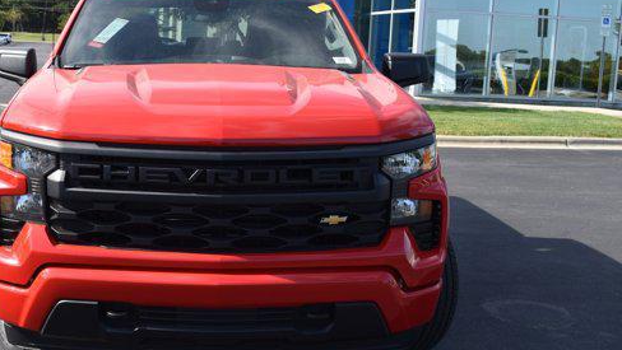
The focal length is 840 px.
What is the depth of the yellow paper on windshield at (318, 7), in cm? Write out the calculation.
Endpoints: (310, 10), (329, 5)
Real span ≈ 12.1 cm
Span in the image = √((329 − 310)² + (10 − 5)²) = 20 px
Depth = focal length × real span / span in the image = 840 × 12.1 / 20 = 508.2 cm
